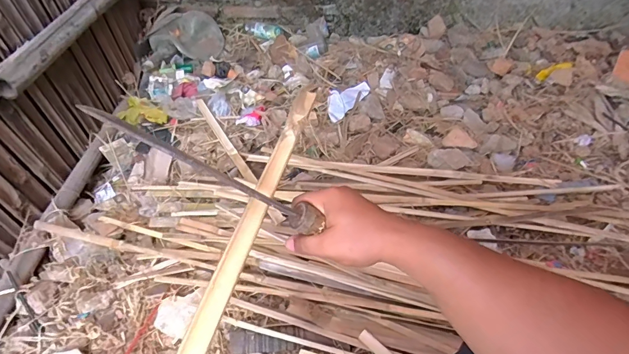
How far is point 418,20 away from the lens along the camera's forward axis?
1432mm

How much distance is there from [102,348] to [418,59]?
3.988ft

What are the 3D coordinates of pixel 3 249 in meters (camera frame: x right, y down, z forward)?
(-0.660, 0.153, 0.799)

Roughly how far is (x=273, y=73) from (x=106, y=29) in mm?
533

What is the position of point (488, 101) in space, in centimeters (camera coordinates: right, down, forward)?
(52.8, -22.8, 114.6)

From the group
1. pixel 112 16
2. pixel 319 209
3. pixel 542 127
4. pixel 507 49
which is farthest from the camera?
pixel 507 49

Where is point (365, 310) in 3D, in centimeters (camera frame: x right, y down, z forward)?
(10.1, 26.4, 74.6)

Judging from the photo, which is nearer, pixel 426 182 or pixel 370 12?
pixel 426 182

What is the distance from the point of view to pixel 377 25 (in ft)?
4.668

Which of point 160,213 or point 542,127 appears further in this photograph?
point 542,127

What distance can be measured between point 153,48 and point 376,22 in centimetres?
81.8

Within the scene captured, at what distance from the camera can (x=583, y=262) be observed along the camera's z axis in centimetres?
84.1

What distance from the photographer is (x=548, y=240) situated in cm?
85.8

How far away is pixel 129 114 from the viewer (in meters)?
1.144

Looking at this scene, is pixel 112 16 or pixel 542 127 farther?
pixel 112 16

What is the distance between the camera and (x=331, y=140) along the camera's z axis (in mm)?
1070

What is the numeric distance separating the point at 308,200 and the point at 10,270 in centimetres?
75.0

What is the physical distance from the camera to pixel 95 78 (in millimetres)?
1127

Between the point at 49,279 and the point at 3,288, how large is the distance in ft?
0.255

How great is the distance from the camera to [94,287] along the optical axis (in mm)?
807

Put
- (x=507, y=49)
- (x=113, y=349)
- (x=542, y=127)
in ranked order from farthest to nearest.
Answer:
(x=507, y=49), (x=542, y=127), (x=113, y=349)

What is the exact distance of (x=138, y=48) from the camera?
52.35 inches

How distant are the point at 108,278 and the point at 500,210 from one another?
0.891 m
